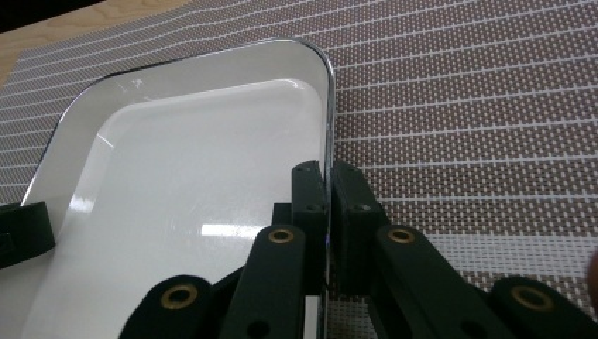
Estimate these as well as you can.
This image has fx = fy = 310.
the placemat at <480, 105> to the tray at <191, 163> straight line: 4.7 inches.
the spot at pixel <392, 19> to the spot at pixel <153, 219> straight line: 5.5 inches.
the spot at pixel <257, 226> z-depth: 4.1 inches.
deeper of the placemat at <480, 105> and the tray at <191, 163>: The tray.
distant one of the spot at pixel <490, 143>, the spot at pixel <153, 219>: The spot at pixel <153, 219>.
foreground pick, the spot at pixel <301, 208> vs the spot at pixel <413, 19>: The spot at pixel <301, 208>.
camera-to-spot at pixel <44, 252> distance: 5.2 inches.
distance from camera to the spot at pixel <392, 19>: 5.5 inches.
